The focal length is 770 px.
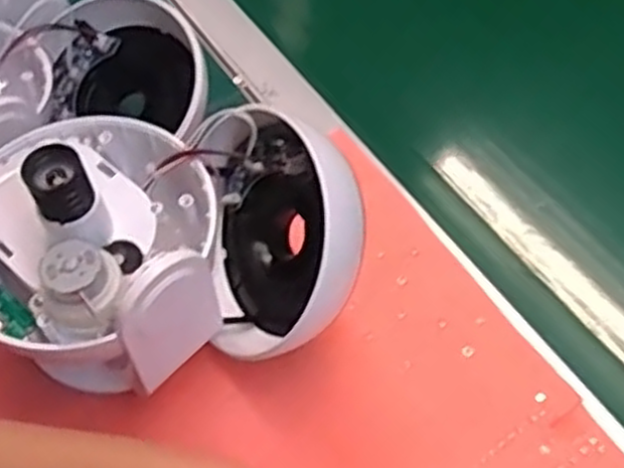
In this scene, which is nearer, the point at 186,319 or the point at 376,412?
the point at 186,319

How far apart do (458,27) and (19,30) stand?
1.135 metres

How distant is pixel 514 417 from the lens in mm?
378

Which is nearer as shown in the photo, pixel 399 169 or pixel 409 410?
pixel 409 410

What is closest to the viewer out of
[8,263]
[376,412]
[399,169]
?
[8,263]

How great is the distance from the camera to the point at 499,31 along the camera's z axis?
1.435 metres

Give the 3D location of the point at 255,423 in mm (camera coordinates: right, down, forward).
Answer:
(-27, 89, 358)

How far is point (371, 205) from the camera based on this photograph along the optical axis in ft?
1.479

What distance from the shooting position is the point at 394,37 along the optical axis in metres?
1.414

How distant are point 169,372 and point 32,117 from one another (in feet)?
0.464

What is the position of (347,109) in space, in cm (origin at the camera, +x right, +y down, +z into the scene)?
(6.8, -24.0, 147.8)

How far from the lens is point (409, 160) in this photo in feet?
5.152

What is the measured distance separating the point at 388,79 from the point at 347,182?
1.167 metres

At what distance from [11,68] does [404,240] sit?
24.1cm

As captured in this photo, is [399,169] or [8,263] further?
[399,169]

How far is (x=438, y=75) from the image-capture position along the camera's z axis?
1475 millimetres

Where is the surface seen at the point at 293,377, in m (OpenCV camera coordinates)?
(-0.009, 0.071, 0.376)

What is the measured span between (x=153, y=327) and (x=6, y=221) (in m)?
0.095

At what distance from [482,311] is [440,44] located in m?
1.112

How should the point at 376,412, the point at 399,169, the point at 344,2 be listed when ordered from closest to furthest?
the point at 376,412 → the point at 344,2 → the point at 399,169

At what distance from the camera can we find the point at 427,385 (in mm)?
385

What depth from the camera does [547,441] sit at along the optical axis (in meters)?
0.372

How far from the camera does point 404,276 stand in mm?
423
